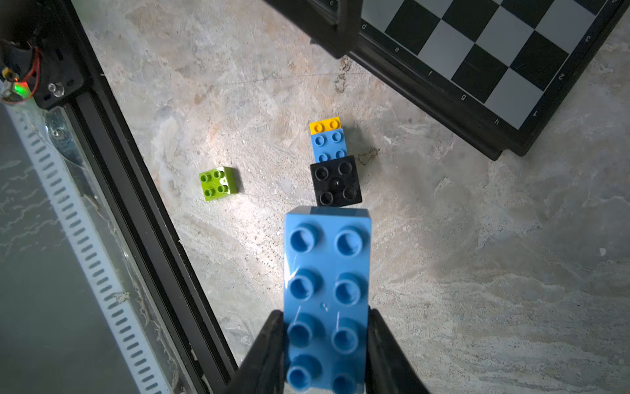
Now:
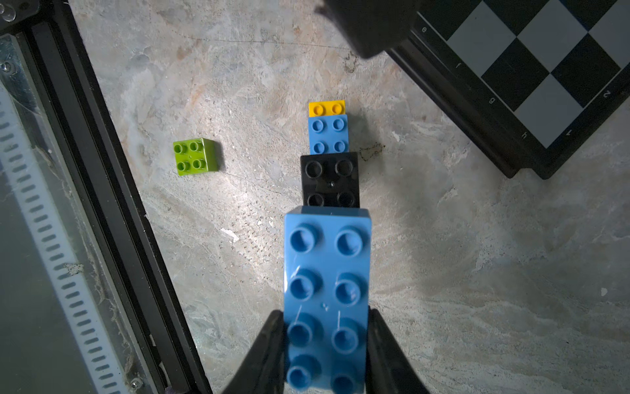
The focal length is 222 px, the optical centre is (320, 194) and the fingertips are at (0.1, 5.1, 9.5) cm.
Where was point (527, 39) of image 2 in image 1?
[483, 43]
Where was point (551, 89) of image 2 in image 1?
[512, 80]
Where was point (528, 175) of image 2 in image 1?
[510, 155]
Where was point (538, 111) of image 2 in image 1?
[505, 100]
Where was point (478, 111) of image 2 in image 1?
[453, 108]
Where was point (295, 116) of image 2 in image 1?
[299, 136]
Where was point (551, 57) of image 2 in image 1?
[507, 54]
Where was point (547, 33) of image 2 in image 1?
[500, 36]
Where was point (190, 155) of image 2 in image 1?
[214, 182]
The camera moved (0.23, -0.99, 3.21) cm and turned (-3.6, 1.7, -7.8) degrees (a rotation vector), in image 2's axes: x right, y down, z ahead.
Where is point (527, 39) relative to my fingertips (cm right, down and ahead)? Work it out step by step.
Same point in image 1: (483, 43)
Lens distortion: small, but non-square pixels can throw off triangulation
Depth by eye ≈ 18.3 cm
Right of the camera ≈ 17.1 cm
Down from the camera ≈ -12.0 cm
From the fingertips = (right, down, depth) - fingertips = (17.1, -12.0, 18.3) - (0.1, 5.1, 9.5) = (17.0, -17.1, 8.8) cm
Would closing now pinch that exact spot? no
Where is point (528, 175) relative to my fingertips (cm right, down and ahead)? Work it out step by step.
Same point in image 1: (510, 155)
Lens distortion: small
Without the rotation = (510, 155) rotated by (3.6, -1.7, 7.8) degrees = (505, 167)
Shift in x = 505 - 528 = -23 px
Pixels from centre = 505 - 320 = 185 px
Depth = (focal length * move right - pixels from centre * move ahead) / shift = (222 * 0.23 - 185 * 3.21) / (-23) = (51.06 - 593.85) / (-23) = -542.79 / (-23) = 23.6 cm
Right of the camera = (x - centre x) * depth / focal length = (528 - 320) * 23.6 / 222 = 22.1 cm
Down from the camera = (y - centre y) * depth / focal length = (175 - 194) * 23.6 / 222 = -2.0 cm
From the fingertips = (right, down, depth) - fingertips = (22.1, -2.0, 23.6) - (0.1, 5.1, 9.5) = (22.0, -7.1, 14.1) cm
Would closing now pinch that exact spot? no
